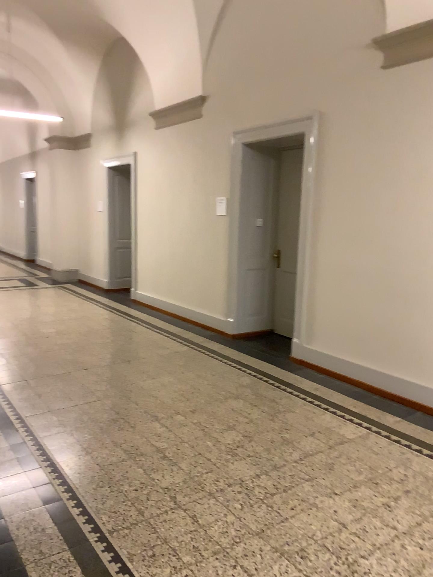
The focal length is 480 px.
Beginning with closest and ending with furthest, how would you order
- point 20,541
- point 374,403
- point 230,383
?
point 20,541 → point 374,403 → point 230,383

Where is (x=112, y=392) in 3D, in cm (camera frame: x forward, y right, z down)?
(411, -88, 95)

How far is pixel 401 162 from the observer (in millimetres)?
3926

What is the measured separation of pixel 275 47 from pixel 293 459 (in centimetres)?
407

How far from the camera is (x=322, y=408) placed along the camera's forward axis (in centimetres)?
388

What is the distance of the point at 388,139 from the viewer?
13.2 ft

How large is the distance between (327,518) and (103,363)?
300 cm

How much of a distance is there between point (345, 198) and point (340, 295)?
91cm

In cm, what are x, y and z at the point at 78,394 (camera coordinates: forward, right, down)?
(403, -115, 95)

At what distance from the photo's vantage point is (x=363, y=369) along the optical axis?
4340 millimetres

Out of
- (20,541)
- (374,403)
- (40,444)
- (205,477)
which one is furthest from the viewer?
(374,403)

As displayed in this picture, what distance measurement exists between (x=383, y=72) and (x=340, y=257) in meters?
1.63

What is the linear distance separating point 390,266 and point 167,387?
221 centimetres

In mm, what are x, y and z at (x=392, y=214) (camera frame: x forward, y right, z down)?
(4031, 1491, -574)

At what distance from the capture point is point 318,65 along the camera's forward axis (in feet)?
15.1

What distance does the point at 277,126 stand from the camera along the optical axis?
4.95 meters

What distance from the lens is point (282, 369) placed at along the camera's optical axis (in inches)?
189

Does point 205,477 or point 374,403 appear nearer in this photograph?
point 205,477

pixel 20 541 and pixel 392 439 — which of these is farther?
pixel 392 439

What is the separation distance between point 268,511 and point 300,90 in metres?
3.90

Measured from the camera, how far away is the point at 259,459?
120 inches

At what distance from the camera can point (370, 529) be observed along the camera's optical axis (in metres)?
2.39

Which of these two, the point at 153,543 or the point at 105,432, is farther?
the point at 105,432
